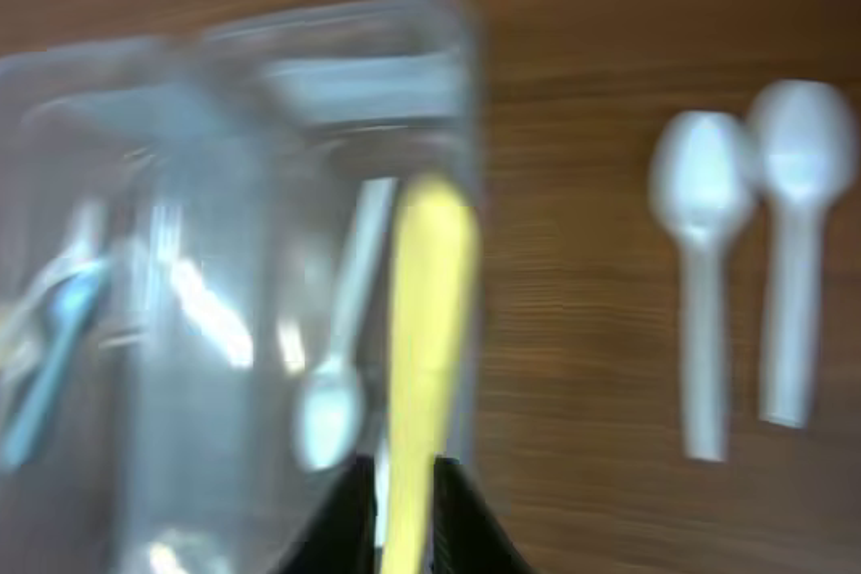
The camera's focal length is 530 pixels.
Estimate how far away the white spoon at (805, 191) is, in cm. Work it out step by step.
True span ≈ 14.0 cm
Opposite edges: (801, 80), (812, 365)
Span in pixels = √((812 − 801)² + (365 − 80)²) = 285 px
Depth = focal length × true span ÷ span in pixels = 530 × 14.0 ÷ 285 = 26.0 cm
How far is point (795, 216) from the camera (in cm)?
25.2
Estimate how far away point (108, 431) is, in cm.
34.1
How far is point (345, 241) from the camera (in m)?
0.311
